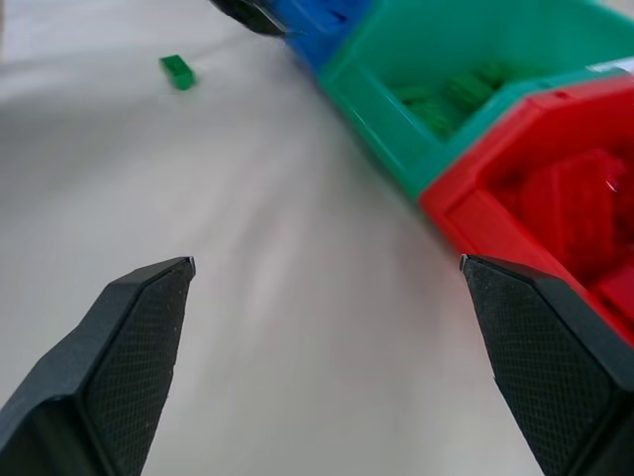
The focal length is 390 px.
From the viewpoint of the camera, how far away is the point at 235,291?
193mm

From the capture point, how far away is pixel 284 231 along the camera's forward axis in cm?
21.9

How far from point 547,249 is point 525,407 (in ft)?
0.387

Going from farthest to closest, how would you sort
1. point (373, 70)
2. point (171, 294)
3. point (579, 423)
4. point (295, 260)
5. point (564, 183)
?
point (373, 70), point (295, 260), point (564, 183), point (171, 294), point (579, 423)

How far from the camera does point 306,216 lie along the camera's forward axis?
226 millimetres

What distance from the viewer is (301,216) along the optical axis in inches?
8.90

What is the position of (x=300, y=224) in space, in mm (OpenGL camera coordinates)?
(-6, 7, -223)

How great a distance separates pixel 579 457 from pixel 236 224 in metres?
0.184

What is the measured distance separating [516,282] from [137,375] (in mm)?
74

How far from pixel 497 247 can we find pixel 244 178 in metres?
0.148

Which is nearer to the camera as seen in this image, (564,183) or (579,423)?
(579,423)

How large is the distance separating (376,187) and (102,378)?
206mm

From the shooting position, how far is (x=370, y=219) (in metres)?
0.227

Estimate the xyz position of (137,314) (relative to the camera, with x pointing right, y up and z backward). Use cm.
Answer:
(-3.1, -1.4, -6.8)

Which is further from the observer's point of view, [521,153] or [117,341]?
[521,153]

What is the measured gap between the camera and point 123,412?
6.3cm

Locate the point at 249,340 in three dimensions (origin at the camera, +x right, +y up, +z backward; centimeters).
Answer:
(-2.8, -4.7, -17.7)

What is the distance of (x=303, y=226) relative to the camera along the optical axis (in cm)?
22.2

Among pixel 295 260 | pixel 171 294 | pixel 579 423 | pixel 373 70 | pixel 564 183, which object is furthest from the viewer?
pixel 373 70

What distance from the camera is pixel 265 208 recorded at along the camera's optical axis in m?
0.228

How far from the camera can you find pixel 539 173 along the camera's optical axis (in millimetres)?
173

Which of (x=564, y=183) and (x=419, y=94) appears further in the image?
(x=419, y=94)

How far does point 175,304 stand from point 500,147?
0.528 feet
